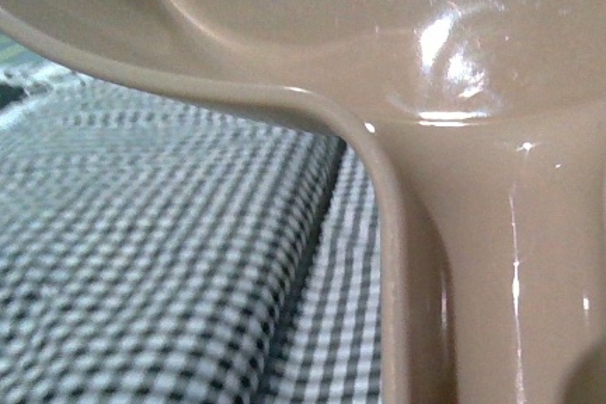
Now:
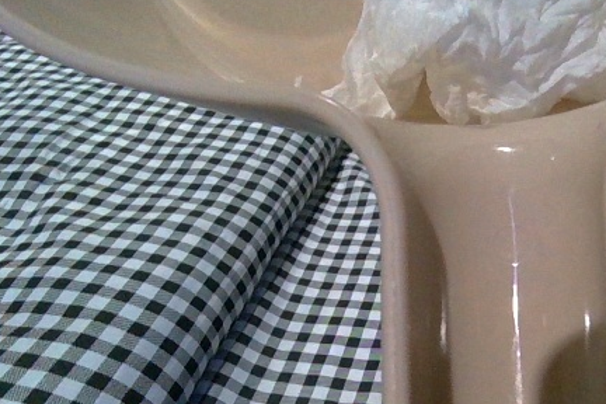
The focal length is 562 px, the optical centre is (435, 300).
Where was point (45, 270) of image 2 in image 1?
[58, 383]
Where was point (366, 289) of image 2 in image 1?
[372, 342]
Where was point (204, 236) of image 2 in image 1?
[207, 320]
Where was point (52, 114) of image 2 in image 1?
[32, 237]
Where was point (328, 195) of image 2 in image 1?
[313, 262]
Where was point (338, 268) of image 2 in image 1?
[339, 328]
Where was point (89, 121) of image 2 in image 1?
[69, 236]
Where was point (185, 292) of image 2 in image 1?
[201, 377]
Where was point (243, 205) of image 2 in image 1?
[237, 285]
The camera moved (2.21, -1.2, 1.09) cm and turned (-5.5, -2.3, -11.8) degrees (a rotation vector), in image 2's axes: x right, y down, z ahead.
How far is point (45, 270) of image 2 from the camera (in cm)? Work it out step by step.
Match in image 1: (58, 383)
Lens distortion: small
With the camera's turn undone = (58, 383) rotated by (5.5, 2.3, 11.8) degrees = (88, 253)
Disparity in x = 88 - 45 = 43 px
Pixels from centre = 88 - 435 = -347 px
Depth = (focal length * move right - pixels from centre * move ahead) / disparity = (562 * 2.21 - (-347) * 1.09) / 43 = (1242.02 - (-378.23)) / 43 = 1620.25 / 43 = 37.7 cm
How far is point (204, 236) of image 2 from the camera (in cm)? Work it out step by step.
Match in image 1: (207, 320)
Lens distortion: small
With the camera's turn undone = (207, 320) rotated by (5.5, 2.3, 11.8) degrees = (238, 222)
Disparity in x = 238 - 204 = 34 px
Pixels from centre = 238 - 435 = -197 px
Depth = (focal length * move right - pixels from centre * move ahead) / disparity = (562 * 2.21 - (-197) * 1.09) / 34 = (1242.02 - (-214.73)) / 34 = 1456.75 / 34 = 42.8 cm
